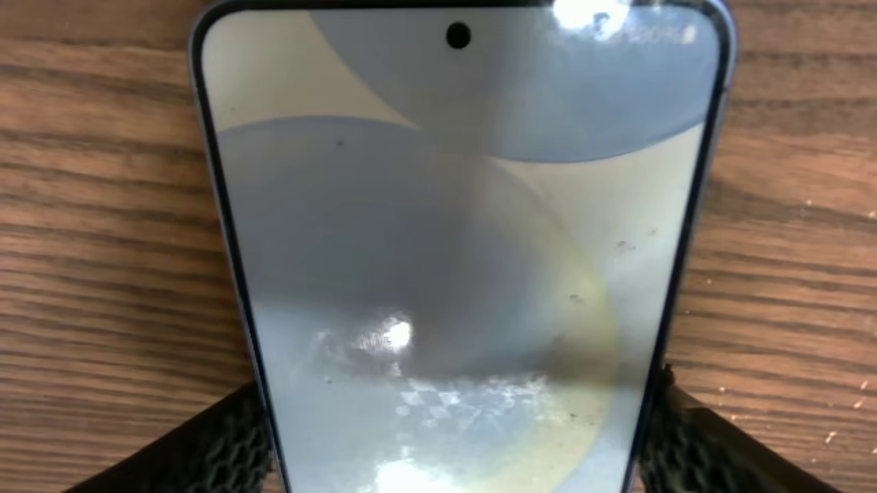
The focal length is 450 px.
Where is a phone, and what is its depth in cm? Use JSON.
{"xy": [461, 144], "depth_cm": 6.1}
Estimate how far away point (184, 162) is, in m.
0.076
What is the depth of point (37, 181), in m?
0.077
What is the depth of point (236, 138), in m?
0.063
